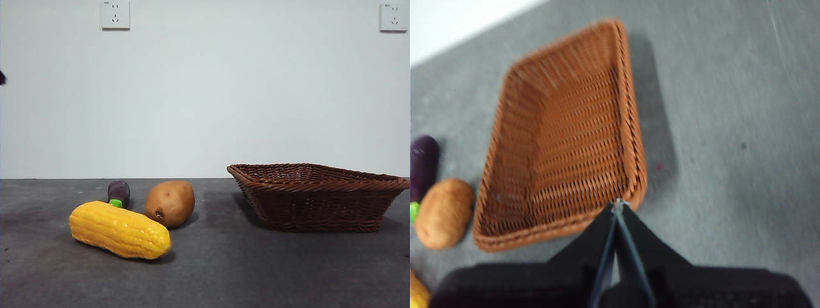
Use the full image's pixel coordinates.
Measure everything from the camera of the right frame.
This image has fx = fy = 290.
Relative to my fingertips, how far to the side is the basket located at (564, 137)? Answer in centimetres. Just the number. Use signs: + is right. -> -7.6
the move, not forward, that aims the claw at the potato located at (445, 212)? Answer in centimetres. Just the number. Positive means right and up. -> -21.3, -12.4
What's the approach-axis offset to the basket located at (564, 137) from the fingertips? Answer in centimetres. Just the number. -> 25.9
